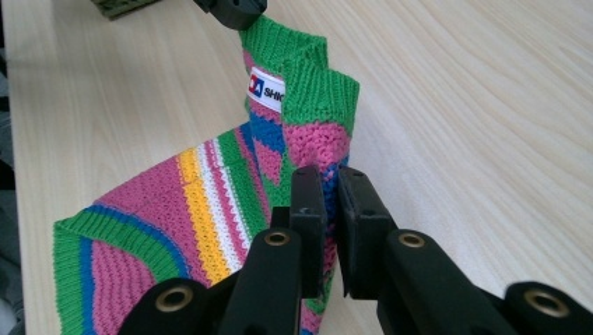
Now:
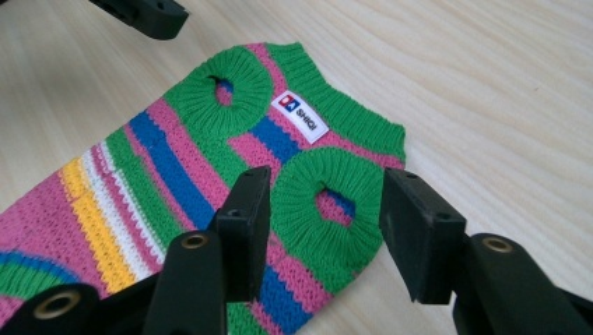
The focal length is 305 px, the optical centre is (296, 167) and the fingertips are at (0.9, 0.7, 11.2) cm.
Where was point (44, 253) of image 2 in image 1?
[156, 222]
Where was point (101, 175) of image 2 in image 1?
[211, 168]
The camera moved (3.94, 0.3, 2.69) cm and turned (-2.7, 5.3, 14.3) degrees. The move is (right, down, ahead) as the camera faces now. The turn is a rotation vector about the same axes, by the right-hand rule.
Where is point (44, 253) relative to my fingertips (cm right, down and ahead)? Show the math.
Match in image 1: (156, 222)
Lens distortion: small
Corrected for the turn = (156, 222) rotated by (2.7, -5.3, -14.3) degrees = (139, 247)
Shift in x = 139 − 44 = 95 px
Pixels from centre = 139 − 296 = -157 px
Depth = (focal length × move right − pixels from centre × move ahead) ÷ shift = (305 × 3.94 − (-157) × 2.69) ÷ 95 = (1201.7 − (-422.33)) ÷ 95 = 1624.03 ÷ 95 = 17.1 cm
Right of the camera ≈ -14.3 cm
Down from the camera ≈ 4.9 cm
Offset = (right, down, depth) − fingertips = (-14.3, 4.9, 17.1) − (0.9, 0.7, 11.2) = (-15.2, 4.2, 5.9) cm
Between the fingers? no
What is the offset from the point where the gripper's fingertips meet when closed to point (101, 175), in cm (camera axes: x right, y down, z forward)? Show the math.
Match in image 1: (211, 168)
Lens distortion: small
Corrected for the turn = (211, 168) rotated by (2.7, -5.3, -14.3) degrees = (181, 179)
Shift in x = 181 − 101 = 80 px
Pixels from centre = 181 − 296 = -115 px
Depth = (focal length × move right − pixels from centre × move ahead) ÷ shift = (305 × 3.94 − (-115) × 2.69) ÷ 80 = (1201.7 − (-309.35)) ÷ 80 = 1511.05 ÷ 80 = 18.9 cm
Right of the camera = (x − centre x) × depth ÷ focal length = (101 − 296) × 18.9 ÷ 305 = -12.1 cm
Down from the camera = (y − centre y) × depth ÷ focal length = (175 − 167) × 18.9 ÷ 305 = 0.5 cm
Offset = (right, down, depth) − fingertips = (-12.1, 0.5, 18.9) − (0.9, 0.7, 11.2) = (-13.0, -0.2, 7.7) cm
Between the fingers? no
